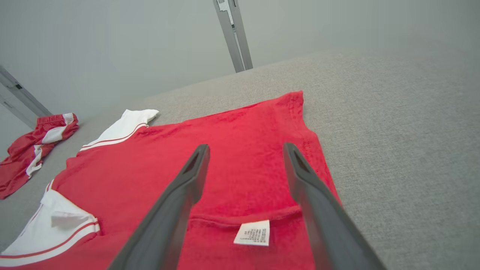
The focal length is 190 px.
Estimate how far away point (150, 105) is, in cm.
44.6
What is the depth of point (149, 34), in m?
0.674
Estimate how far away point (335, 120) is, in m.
0.242
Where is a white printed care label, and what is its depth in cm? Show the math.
Pixel: (254, 231)
Opposite edges: (238, 231), (269, 233)
Span in the image = √((269 − 238)² + (233 − 231)²) = 31 px
Real span ≈ 2.7 cm
Depth = focal length × real span / span in the image = 190 × 2.7 / 31 = 16.5 cm
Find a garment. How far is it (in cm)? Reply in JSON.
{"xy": [32, 146], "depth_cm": 40.3}
